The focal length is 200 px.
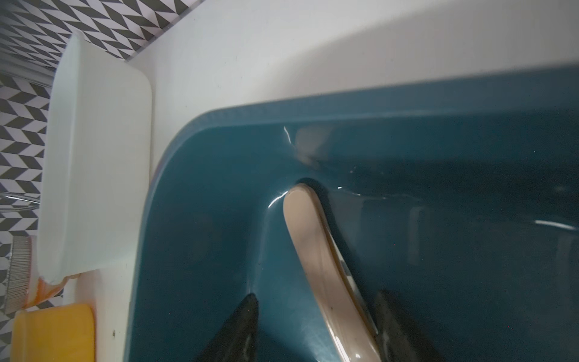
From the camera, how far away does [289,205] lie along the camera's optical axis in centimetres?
10.9

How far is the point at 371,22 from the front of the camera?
0.357 ft

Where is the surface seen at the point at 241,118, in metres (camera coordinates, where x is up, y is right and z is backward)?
(0.021, -0.018, -0.066)

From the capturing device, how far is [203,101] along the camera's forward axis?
0.187 metres

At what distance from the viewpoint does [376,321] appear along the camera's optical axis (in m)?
0.089

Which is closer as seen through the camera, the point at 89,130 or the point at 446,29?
the point at 446,29

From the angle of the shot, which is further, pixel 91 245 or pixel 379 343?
pixel 91 245

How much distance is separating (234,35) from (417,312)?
21.5 cm

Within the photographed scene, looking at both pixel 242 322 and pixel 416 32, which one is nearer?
pixel 242 322

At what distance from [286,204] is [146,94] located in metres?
0.231

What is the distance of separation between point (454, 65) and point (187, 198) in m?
0.129

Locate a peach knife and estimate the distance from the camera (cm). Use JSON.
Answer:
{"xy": [313, 250], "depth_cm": 10.1}

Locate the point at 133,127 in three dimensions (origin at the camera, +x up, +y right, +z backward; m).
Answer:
(0.059, -0.177, -0.219)

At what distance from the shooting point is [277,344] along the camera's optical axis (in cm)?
11.7

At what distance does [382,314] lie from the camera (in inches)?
3.08

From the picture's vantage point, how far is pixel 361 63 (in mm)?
110

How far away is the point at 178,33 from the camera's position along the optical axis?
222mm

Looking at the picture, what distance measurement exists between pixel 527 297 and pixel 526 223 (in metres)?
0.023
